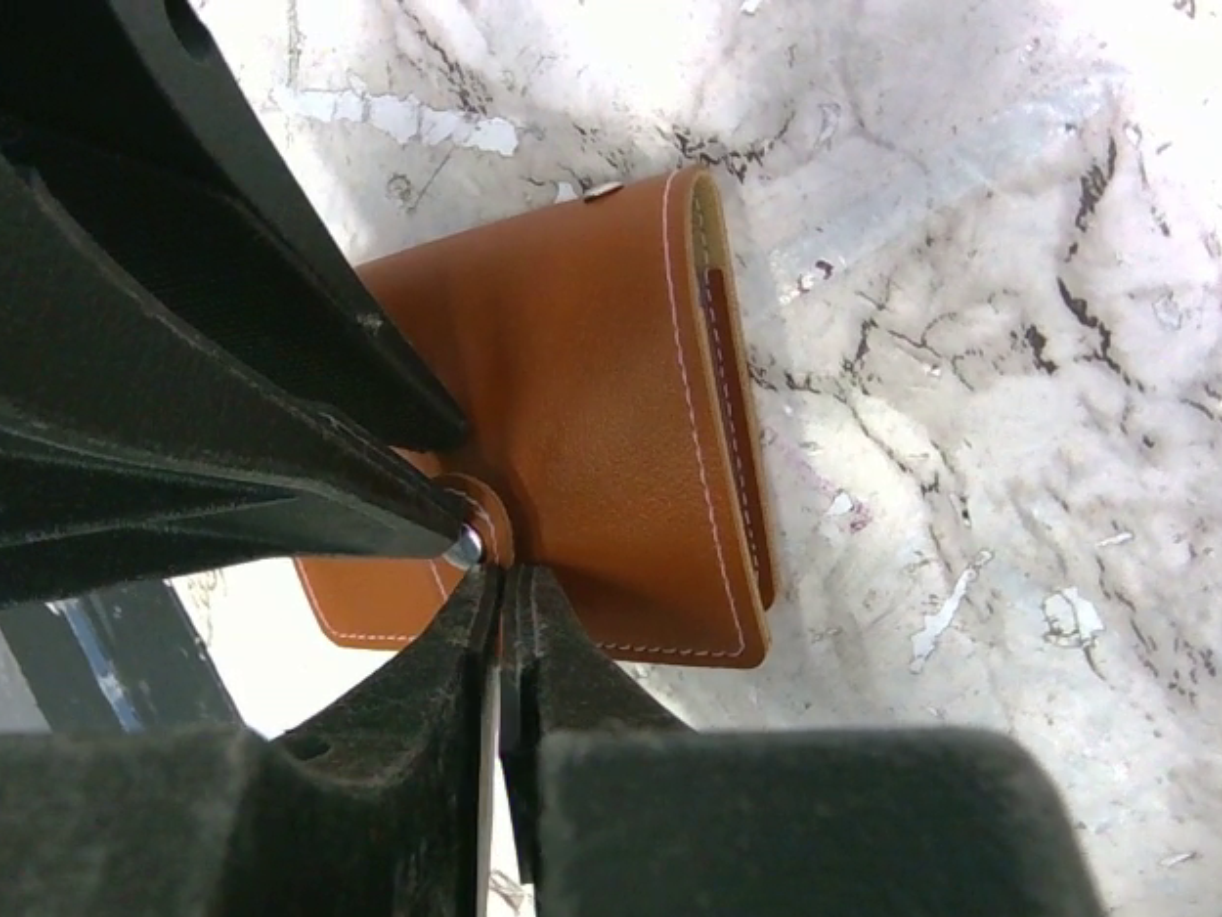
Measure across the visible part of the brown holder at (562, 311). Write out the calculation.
Physical span: about 7.5 cm
Opposite edges: (534, 212), (641, 659)
Apparent span = sqrt((641 - 534)^2 + (659 - 212)^2) = 460 px
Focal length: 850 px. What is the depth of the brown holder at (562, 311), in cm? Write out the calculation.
Depth = focal length * physical span / apparent span = 850 * 7.5 / 460 = 13.9 cm
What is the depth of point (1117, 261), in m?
0.105
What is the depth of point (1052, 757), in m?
0.126
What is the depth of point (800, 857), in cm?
3.1
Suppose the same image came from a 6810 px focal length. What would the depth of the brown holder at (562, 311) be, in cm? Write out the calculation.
Depth = focal length * physical span / apparent span = 6810 * 7.5 / 460 = 111.0 cm
